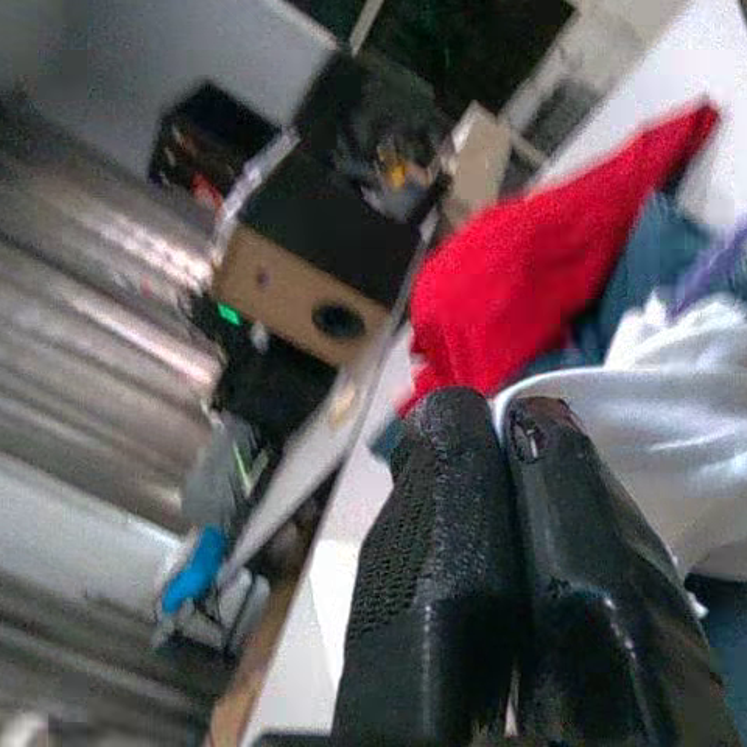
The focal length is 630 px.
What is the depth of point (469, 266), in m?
0.48
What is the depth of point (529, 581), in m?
0.06
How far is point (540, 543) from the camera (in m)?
0.06
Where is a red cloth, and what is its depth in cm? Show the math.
Position in the image: (500, 291)
Edges: (418, 353), (701, 147)
Apparent size = √((701 − 418)² + (353 − 147)²) = 350 px
Real size ≈ 26.4 cm
Distance = focal length × real size / apparent size = 630 × 26.4 / 350 = 47.5 cm
